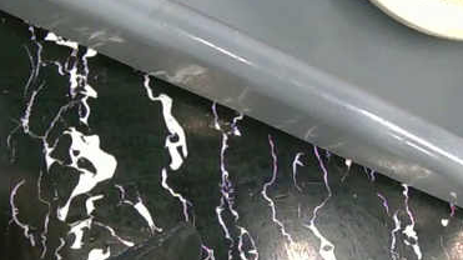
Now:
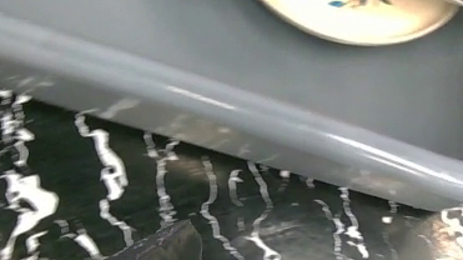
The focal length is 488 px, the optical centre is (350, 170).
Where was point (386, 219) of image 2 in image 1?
[444, 222]
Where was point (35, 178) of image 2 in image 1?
[96, 138]
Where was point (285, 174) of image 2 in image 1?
[348, 163]
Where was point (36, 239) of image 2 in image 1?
[92, 202]
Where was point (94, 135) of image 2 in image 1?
[159, 100]
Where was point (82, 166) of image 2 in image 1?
[145, 131]
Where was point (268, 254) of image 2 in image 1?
[324, 244]
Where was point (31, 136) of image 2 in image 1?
[95, 94]
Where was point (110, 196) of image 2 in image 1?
[171, 166]
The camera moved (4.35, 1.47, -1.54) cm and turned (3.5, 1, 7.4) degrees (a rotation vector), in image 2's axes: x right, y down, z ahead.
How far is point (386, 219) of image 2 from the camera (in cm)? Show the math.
Same point in image 1: (444, 222)
Lens distortion: small
Without the rotation = (444, 222) rotated by (-3.5, -1, -7.4) degrees = (444, 240)
Shift in x = 444 - 386 = 58 px
Pixels from centre = 444 - 350 = 94 px
Depth = (focal length · move right - pixels from centre · move ahead) / shift = (488 · 4.35 - 94 · (-1.54)) / 58 = (2122.8 - (-144.76)) / 58 = 2267.56 / 58 = 39.1 cm
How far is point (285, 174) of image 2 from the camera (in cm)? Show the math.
Same point in image 1: (348, 163)
Lens distortion: small
Without the rotation = (348, 163) rotated by (-3.5, -1, -7.4) degrees = (341, 194)
Shift in x = 341 - 285 = 56 px
Pixels from centre = 341 - 350 = -9 px
Depth = (focal length · move right - pixels from centre · move ahead) / shift = (488 · 4.35 - (-9) · (-1.54)) / 56 = (2122.8 - 13.86) / 56 = 2108.94 / 56 = 37.7 cm
